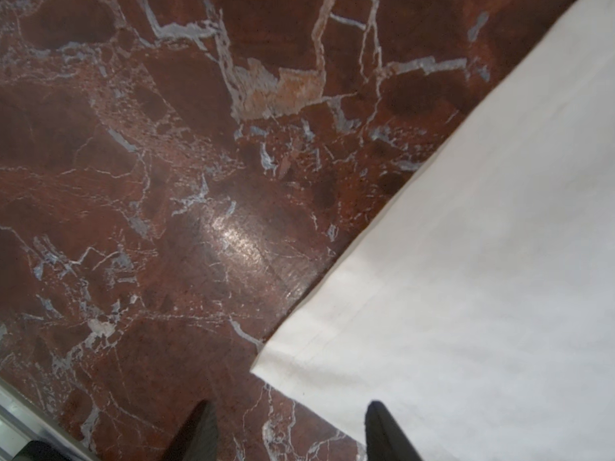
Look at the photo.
What move do the gripper fingers need, in their own frame, to reach the cloth at (545, 305) in mm? Tell me briefly.
Answer: The fingertips need to go 96 mm right, 8 mm up and 39 mm forward.
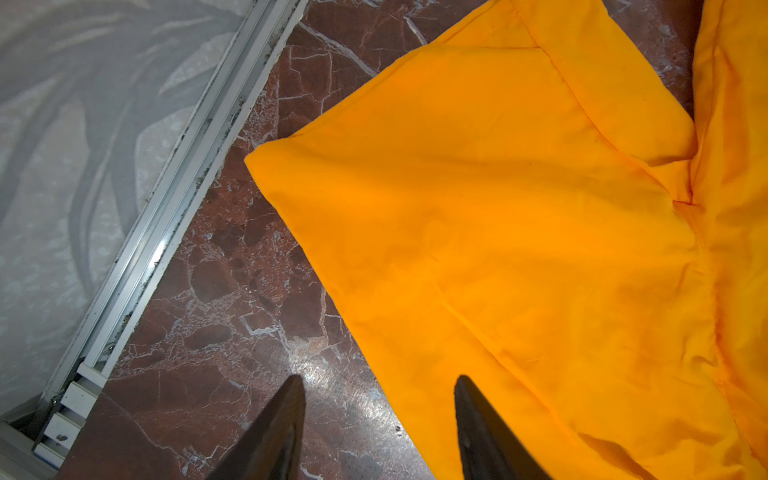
What move do the gripper fingers need, in their own frame, to reach the orange cloth at (529, 229) in mm? Tell me briefly.
Answer: The fingertips need to go 114 mm right, 2 mm up and 123 mm forward.
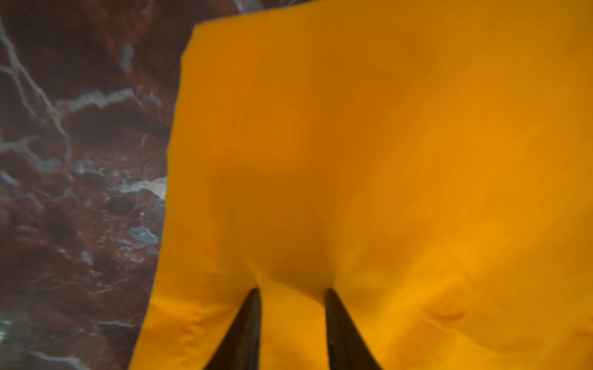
What move do the gripper fingers need, in their own frame, to reach the orange cloth at (381, 147) in mm? Tell me briefly.
Answer: The fingertips need to go 34 mm right, 64 mm up and 16 mm forward.
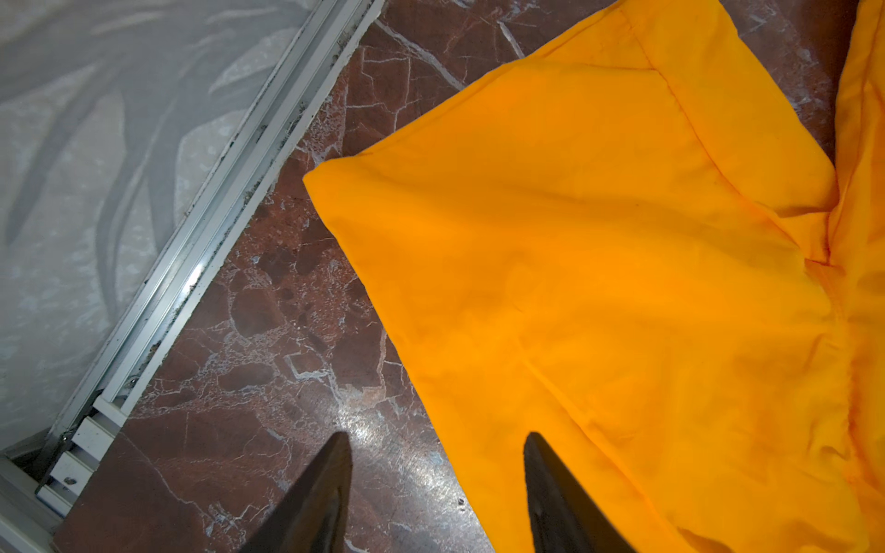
What move do the gripper fingers need, in their own frame, to reach the orange cloth at (613, 244) in mm? Tell me briefly.
Answer: The fingertips need to go 111 mm right, 16 mm up and 120 mm forward.
